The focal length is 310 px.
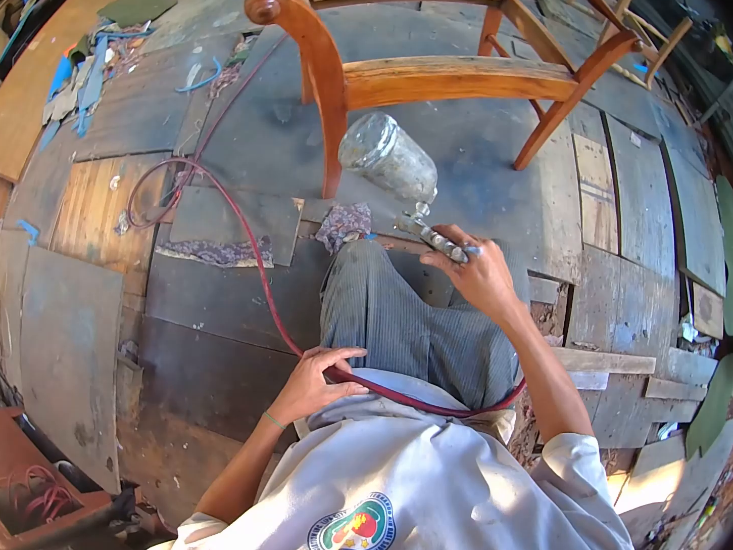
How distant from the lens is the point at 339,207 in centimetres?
75.7

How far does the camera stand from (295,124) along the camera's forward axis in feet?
2.685

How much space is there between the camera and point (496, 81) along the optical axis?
0.408 metres

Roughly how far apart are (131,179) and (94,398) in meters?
0.803

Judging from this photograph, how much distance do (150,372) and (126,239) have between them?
1.527ft

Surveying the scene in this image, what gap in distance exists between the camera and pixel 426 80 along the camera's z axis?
15.77 inches

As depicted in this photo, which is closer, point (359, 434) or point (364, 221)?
point (359, 434)

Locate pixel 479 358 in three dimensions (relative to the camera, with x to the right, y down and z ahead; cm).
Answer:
(18.6, 13.2, 46.6)

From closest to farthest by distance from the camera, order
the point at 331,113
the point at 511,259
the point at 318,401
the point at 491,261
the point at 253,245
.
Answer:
the point at 491,261
the point at 318,401
the point at 331,113
the point at 511,259
the point at 253,245

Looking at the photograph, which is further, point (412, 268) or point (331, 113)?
point (412, 268)

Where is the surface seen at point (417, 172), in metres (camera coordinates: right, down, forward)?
(0.063, -0.121, 0.351)

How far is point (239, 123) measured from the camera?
819 millimetres

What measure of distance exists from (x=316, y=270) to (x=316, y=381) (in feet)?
1.227

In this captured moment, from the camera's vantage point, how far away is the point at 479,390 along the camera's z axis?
17.49 inches

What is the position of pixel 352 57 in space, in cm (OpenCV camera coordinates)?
(-1.9, -75.8, 88.7)

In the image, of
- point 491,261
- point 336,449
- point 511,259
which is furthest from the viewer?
point 511,259

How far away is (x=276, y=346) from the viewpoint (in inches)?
30.15

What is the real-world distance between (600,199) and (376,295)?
881 millimetres

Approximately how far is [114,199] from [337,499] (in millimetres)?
1189

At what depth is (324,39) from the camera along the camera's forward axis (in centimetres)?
28.7

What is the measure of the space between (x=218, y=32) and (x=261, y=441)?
5.297 feet

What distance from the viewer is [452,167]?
2.639 ft

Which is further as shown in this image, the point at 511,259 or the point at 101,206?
the point at 101,206
